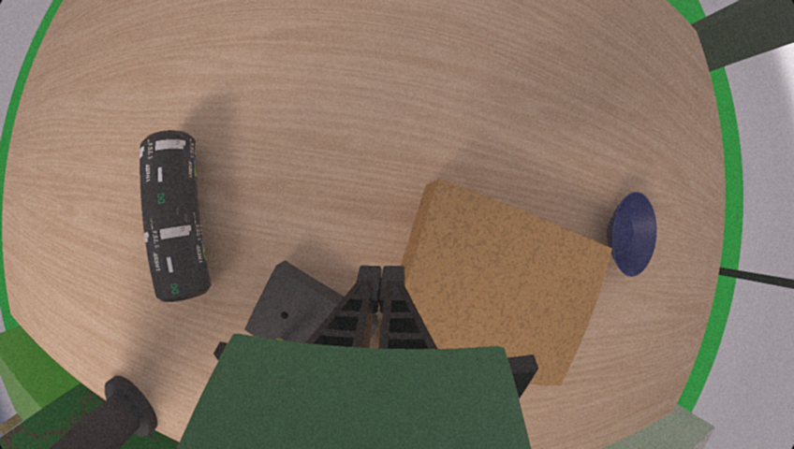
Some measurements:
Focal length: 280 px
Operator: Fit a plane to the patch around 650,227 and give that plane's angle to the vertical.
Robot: about 35 degrees
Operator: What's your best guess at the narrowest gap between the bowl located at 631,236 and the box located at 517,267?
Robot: about 0.017 m
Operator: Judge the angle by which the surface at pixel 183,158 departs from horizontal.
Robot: about 71 degrees
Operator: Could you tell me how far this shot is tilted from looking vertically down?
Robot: about 6 degrees
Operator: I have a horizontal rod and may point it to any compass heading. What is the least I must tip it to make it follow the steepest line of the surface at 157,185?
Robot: about 19 degrees
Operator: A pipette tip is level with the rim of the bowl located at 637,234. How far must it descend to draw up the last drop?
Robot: about 0.024 m
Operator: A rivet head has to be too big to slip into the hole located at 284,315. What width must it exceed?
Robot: about 0.006 m
